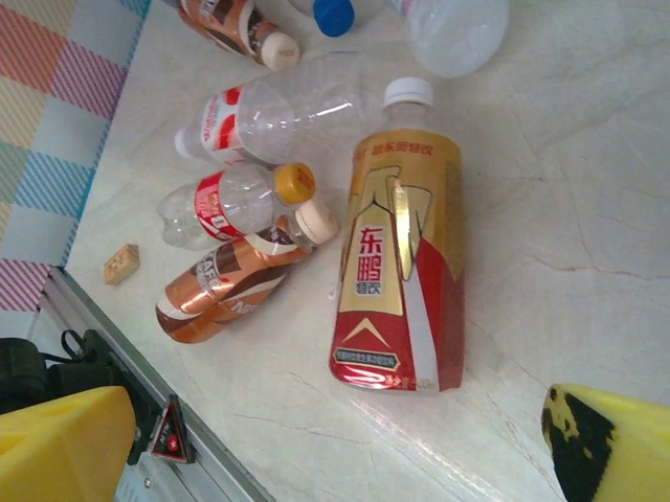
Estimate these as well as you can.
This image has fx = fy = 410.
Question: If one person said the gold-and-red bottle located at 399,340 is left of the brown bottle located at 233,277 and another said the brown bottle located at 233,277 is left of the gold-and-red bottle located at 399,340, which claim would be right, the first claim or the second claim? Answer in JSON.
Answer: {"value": "the second claim"}

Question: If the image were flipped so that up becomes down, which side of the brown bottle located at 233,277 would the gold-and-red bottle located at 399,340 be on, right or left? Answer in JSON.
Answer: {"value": "right"}

